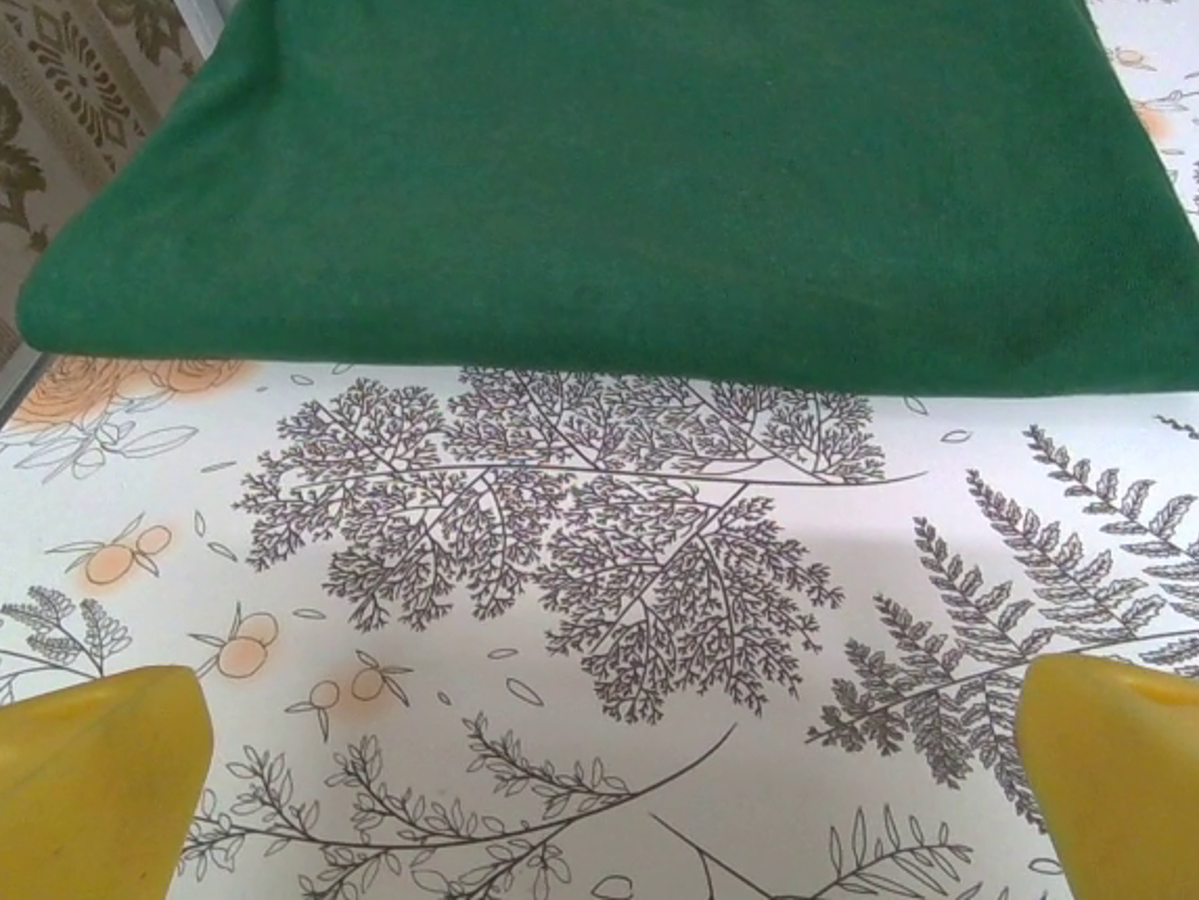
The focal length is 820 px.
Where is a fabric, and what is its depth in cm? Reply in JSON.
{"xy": [873, 199], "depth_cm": 21.7}
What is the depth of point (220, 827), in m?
0.154
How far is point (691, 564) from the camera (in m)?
0.176
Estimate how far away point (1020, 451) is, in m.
0.183
